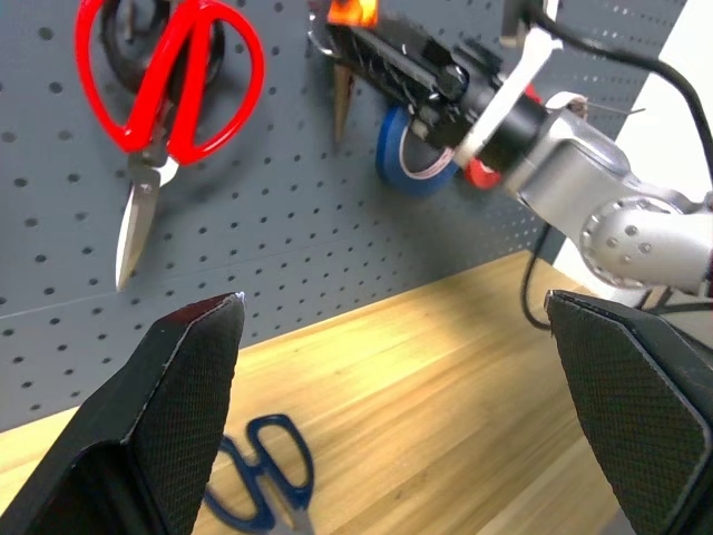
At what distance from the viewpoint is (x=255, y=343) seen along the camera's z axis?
420 mm

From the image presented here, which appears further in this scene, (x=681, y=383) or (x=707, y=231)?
(x=707, y=231)

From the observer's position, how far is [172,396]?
0.067 metres

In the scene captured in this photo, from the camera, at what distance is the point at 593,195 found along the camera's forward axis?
234mm

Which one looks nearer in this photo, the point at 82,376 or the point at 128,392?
the point at 128,392

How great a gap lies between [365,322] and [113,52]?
1.108ft

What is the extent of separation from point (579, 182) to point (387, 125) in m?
0.165

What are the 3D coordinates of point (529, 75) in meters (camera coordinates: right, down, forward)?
(0.093, -0.102, 0.230)

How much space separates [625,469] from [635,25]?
635 millimetres

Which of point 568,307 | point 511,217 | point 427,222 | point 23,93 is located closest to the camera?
point 568,307

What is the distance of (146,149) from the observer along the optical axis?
227 millimetres

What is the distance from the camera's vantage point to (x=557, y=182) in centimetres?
24.2

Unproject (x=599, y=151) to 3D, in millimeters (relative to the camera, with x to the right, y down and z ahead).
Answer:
(131, -63, 231)

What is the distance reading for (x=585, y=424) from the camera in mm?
87

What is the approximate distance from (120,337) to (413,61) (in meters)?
0.277

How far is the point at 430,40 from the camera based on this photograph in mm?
242

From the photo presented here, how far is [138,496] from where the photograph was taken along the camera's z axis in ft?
0.197

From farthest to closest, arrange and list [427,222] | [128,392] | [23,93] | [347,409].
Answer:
[427,222], [347,409], [23,93], [128,392]

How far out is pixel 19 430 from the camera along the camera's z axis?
0.315 m

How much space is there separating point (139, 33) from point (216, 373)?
7.65 inches

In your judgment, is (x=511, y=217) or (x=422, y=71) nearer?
(x=422, y=71)

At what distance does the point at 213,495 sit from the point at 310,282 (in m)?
0.192

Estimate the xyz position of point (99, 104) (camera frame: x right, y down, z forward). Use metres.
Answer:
(-0.125, -0.081, 0.213)
